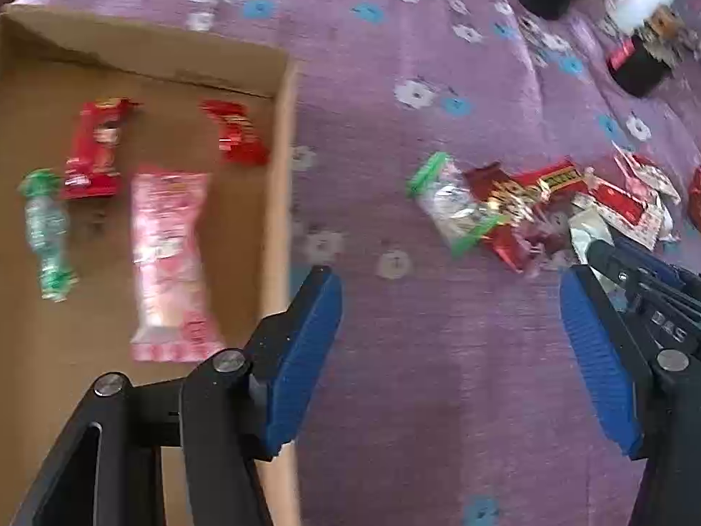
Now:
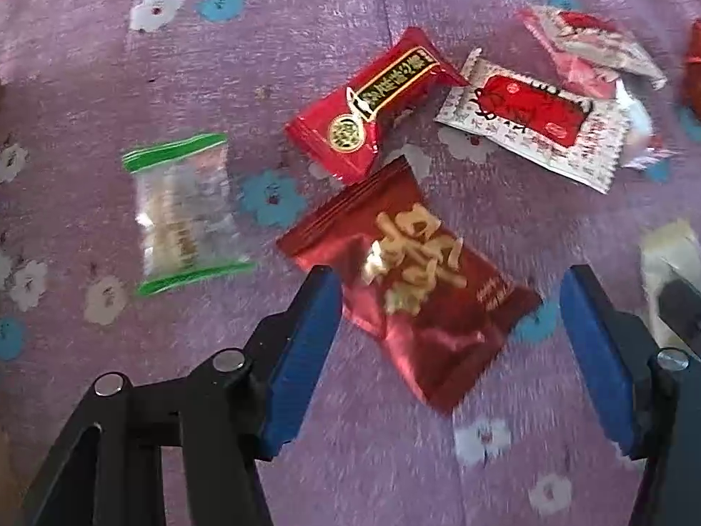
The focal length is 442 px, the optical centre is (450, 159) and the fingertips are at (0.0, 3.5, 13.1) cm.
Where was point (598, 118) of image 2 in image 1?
[649, 213]
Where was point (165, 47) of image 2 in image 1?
[427, 121]
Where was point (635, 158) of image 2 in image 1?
[664, 237]
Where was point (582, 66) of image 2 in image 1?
[640, 186]
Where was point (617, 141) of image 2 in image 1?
[657, 225]
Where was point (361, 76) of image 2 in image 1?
[540, 172]
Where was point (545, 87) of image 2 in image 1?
[625, 193]
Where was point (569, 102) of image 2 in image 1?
[637, 203]
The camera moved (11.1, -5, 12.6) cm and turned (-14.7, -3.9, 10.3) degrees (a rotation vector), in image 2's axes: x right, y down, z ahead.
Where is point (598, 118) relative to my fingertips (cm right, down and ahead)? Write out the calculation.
Same point in image 1: (649, 213)
Lens distortion: too large to triangulate
Depth ≈ 17.3 cm
Right of the camera ≈ 6.1 cm
Down from the camera ≈ -1.7 cm
From the fingertips = (right, down, depth) - fingertips = (6.1, -1.7, 17.3) - (0.0, 3.5, 13.1) = (6.1, -5.2, 4.2) cm
If I closed now, would that point be between the fingertips? no
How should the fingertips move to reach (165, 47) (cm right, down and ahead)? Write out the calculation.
Same point in image 1: (427, 121)
Lens distortion: too large to triangulate
Depth ≈ 15.1 cm
Right of the camera ≈ -11.8 cm
Down from the camera ≈ -4.6 cm
From the fingertips = (right, down, depth) - fingertips = (-11.8, -4.6, 15.1) - (0.0, 3.5, 13.1) = (-11.8, -8.1, 2.0) cm
If I closed now, would that point be between the fingertips? no
